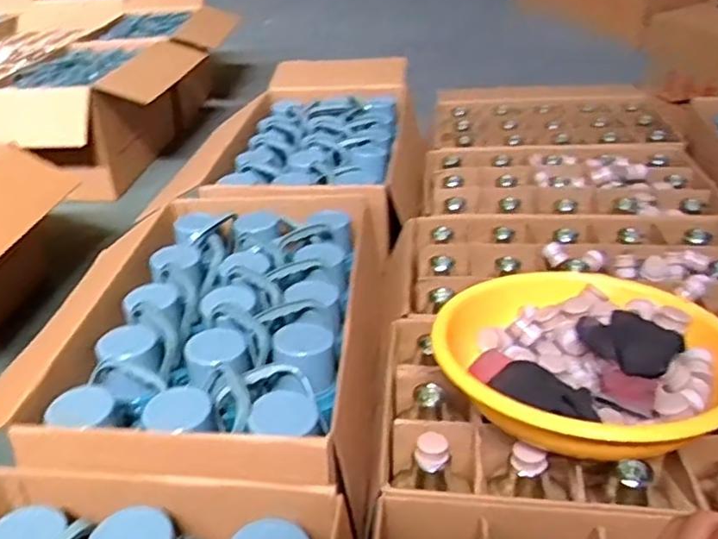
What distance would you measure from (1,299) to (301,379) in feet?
3.460

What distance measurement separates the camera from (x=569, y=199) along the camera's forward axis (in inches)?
56.58

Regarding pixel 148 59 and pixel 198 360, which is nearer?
pixel 198 360

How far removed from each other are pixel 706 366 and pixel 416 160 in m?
0.874

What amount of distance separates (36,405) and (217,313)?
0.283 metres

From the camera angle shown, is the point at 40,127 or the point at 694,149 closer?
the point at 694,149

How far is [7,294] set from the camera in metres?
1.656

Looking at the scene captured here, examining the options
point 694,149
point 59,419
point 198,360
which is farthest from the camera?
point 694,149

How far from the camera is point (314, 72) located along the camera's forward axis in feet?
6.884

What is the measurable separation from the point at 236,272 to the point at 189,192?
357mm

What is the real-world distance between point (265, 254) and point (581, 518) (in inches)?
25.85

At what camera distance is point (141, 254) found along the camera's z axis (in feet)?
4.076

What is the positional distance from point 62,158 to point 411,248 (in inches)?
50.75

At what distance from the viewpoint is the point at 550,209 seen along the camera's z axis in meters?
1.442

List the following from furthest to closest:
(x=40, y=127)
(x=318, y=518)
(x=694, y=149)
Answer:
(x=40, y=127) → (x=694, y=149) → (x=318, y=518)

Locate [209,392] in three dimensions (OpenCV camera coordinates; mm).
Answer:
(-205, 169, 926)

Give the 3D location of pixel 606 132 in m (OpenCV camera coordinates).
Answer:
(0.597, -0.332, 1.699)

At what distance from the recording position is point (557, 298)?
3.257 ft

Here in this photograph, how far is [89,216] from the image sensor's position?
201.1cm

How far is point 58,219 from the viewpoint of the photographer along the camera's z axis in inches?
74.49

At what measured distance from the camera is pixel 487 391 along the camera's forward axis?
0.780 m

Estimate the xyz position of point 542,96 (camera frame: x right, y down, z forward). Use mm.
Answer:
(499, -473, 1902)

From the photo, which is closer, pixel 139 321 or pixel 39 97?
pixel 139 321
